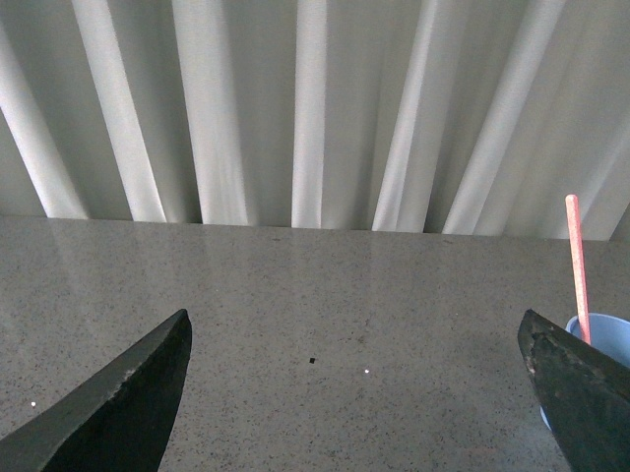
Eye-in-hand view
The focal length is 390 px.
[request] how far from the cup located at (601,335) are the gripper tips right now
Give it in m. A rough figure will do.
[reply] 0.36
